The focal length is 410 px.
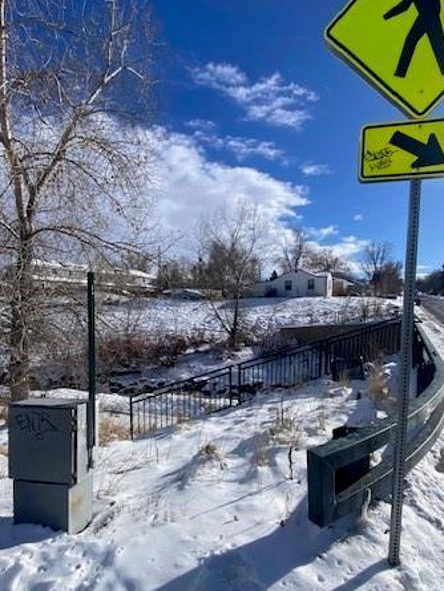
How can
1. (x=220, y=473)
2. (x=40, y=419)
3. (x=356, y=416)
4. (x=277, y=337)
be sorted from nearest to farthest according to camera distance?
(x=40, y=419)
(x=220, y=473)
(x=356, y=416)
(x=277, y=337)

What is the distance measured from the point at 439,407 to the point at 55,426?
4232 mm

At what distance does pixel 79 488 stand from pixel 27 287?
5.81 m

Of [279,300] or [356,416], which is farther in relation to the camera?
[279,300]

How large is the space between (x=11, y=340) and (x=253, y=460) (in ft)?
18.8

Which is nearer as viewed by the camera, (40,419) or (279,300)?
(40,419)

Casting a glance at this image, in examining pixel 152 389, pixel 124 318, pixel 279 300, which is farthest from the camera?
pixel 279 300

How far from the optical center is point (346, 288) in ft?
229

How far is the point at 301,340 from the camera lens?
23.1 metres

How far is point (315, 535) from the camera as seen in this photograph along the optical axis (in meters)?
2.74

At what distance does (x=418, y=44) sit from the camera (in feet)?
7.89

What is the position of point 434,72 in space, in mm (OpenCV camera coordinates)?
(1163, -1207, 2361)

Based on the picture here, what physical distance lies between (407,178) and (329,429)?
3.72m

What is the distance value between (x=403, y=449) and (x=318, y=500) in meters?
0.65

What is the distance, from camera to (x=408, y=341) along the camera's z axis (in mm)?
2552

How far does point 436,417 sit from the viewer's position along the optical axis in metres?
4.58

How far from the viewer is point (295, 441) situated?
4630 millimetres

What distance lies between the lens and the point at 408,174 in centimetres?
231

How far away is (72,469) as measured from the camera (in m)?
2.90

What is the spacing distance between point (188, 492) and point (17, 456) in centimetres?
146

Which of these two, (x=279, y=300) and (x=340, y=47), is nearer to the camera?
(x=340, y=47)

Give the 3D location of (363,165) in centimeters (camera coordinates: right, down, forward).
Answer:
(81, -73, 241)

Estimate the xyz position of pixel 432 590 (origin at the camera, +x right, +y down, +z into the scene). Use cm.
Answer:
(127, 178, 229)
